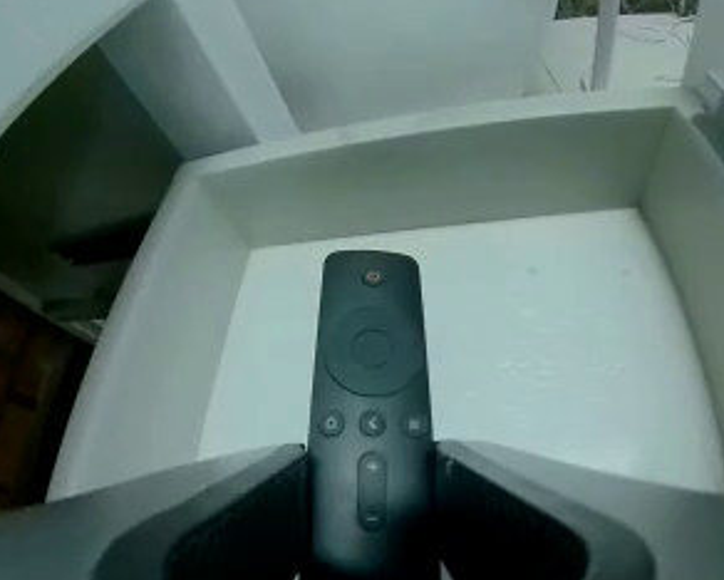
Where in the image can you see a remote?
(370, 400)

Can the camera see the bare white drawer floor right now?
yes

